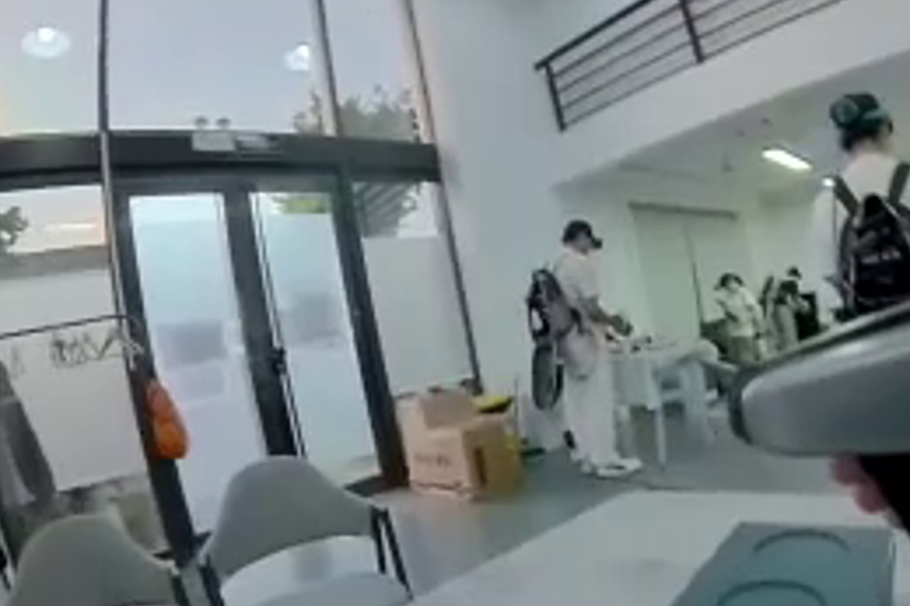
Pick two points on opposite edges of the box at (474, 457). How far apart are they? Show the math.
Actual span ≈ 81.3 cm
Endpoints: (407, 457), (519, 457)
Span in pixels = 519 - 407 = 112 px
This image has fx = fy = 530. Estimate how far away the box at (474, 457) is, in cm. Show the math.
Distance = focal length × actual span / span in pixels = 530 × 81.3 / 112 = 384.7 cm
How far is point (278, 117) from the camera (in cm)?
352.0
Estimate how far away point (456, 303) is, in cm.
455.4
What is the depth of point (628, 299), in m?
5.73
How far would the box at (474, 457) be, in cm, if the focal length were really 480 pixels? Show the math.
Distance = focal length × actual span / span in pixels = 480 × 81.3 / 112 = 348.4 cm
